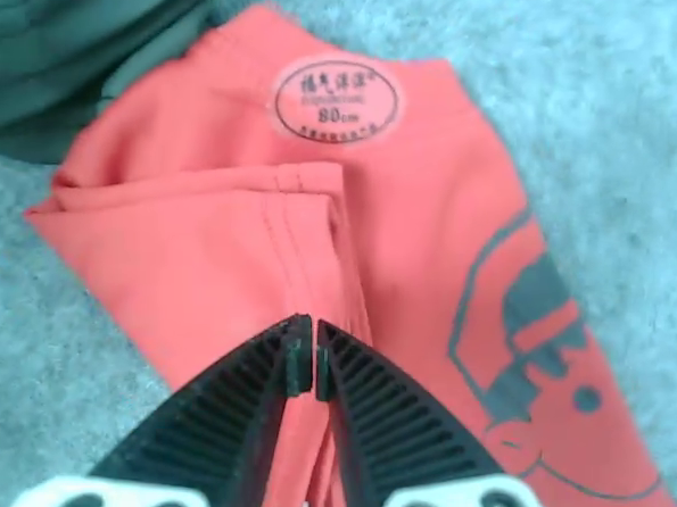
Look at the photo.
Looking at this photo, what's the depth of pixel (x=620, y=143)? (Unit: metres) Leave out the unit.
=> 0.173
What distance is pixel (x=38, y=174) from the camera at? (Unit: metres) Leave out the unit.
=> 0.162
What's the distance from my viewpoint to pixel (x=167, y=501)? (Unit: metres) Leave out the unit.
=> 0.072
